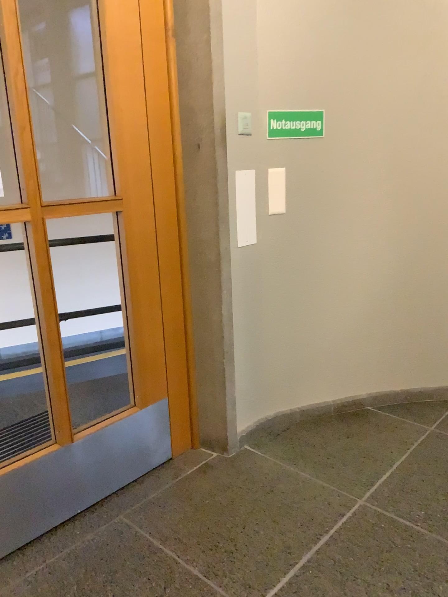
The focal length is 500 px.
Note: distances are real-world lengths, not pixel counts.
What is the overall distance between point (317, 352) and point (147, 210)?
1.19 metres

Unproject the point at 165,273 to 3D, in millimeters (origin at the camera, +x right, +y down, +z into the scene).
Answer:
(-247, -82, 2143)

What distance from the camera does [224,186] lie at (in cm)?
209

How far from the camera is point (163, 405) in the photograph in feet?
7.38

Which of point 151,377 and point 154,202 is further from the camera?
point 151,377

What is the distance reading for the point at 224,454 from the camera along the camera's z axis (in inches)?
92.1

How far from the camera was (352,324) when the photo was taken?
2.62m

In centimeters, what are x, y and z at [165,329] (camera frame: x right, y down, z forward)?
(-25, 16, 219)

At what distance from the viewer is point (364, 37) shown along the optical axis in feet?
7.54

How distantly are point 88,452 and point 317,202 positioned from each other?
151cm

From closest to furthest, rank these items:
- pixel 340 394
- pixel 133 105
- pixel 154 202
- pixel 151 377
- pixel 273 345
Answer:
1. pixel 133 105
2. pixel 154 202
3. pixel 151 377
4. pixel 273 345
5. pixel 340 394

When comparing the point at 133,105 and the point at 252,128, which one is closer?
the point at 133,105

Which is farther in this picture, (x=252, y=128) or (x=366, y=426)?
(x=366, y=426)

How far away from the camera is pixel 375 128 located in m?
2.39

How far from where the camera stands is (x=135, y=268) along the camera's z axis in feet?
6.53

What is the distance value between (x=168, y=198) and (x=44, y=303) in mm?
678

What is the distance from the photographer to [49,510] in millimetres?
1880

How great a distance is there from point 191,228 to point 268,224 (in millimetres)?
404

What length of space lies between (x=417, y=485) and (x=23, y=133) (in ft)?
6.67

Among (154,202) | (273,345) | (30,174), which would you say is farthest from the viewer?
(273,345)

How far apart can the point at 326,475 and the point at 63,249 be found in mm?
1889

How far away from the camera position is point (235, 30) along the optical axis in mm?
2041

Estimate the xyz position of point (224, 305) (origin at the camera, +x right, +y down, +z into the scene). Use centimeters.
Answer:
(0, 6, 217)
